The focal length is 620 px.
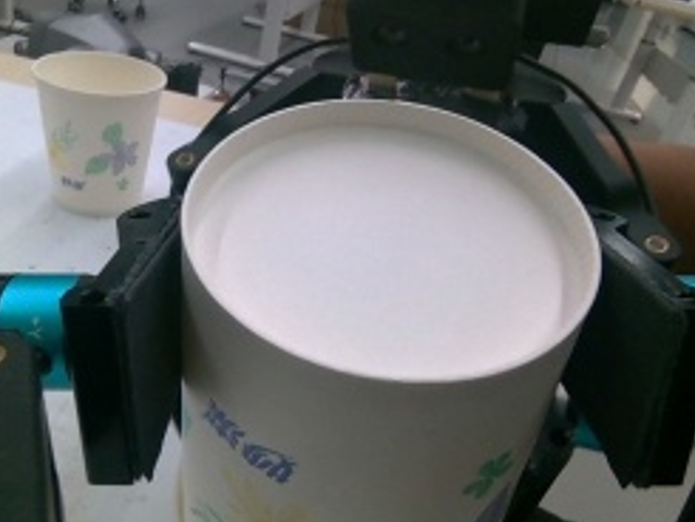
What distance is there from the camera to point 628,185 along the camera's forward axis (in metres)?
0.151

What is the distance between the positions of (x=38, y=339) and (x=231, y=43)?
3.034 meters

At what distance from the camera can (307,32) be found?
328.2 centimetres

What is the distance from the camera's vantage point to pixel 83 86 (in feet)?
1.172

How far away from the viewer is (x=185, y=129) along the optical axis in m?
0.497

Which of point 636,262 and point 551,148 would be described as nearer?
point 636,262

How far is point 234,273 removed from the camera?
0.235 ft

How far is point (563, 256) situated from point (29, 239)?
12.57 inches

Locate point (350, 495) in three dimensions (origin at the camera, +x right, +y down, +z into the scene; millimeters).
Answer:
(0, 26, 69)

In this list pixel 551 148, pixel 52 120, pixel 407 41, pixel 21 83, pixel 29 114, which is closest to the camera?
pixel 407 41

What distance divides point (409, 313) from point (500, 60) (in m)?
0.098

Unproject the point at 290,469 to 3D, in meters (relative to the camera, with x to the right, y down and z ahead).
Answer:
(-0.006, 0.023, 0.069)

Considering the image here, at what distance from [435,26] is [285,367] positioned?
105mm

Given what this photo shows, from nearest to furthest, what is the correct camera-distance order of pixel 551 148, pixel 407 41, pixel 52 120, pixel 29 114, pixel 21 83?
pixel 407 41 → pixel 551 148 → pixel 52 120 → pixel 29 114 → pixel 21 83

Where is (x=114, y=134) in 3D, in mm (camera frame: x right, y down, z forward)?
(-128, -70, 329)

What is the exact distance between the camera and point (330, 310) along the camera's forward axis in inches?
2.74

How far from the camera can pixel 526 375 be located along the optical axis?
0.066m

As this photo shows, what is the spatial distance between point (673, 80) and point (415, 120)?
9.981 feet

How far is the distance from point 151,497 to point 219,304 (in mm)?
184

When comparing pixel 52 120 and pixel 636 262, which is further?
pixel 52 120

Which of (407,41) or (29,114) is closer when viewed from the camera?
(407,41)

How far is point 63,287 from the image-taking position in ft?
0.261

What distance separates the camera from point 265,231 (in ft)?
0.250
